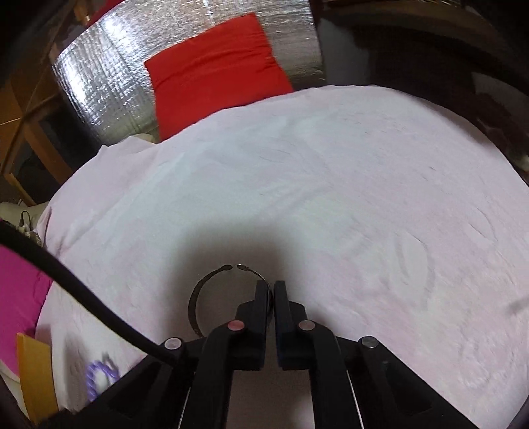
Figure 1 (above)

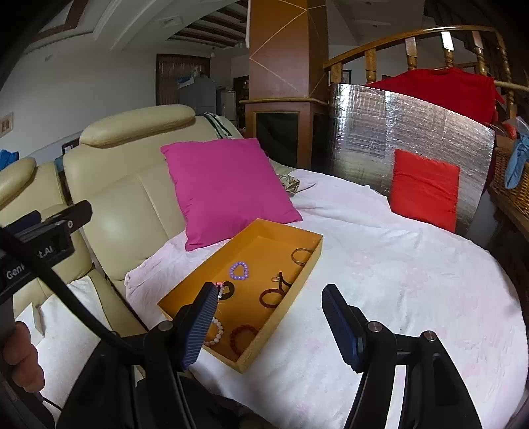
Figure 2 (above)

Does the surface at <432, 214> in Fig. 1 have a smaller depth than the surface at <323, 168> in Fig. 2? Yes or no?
Yes
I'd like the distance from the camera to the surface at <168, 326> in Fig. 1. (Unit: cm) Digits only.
13.8
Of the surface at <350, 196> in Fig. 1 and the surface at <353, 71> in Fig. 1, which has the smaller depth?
surface at <350, 196> in Fig. 1
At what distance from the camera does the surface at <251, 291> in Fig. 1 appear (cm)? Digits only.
14.0
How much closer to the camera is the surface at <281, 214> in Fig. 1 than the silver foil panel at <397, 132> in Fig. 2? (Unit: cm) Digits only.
67.1
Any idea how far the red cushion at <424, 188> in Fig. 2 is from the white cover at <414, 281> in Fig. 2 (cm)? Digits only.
63.1
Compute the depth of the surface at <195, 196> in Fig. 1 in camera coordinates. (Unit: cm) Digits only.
22.4
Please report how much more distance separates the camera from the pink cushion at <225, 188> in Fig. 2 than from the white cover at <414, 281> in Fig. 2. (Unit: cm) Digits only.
16.4
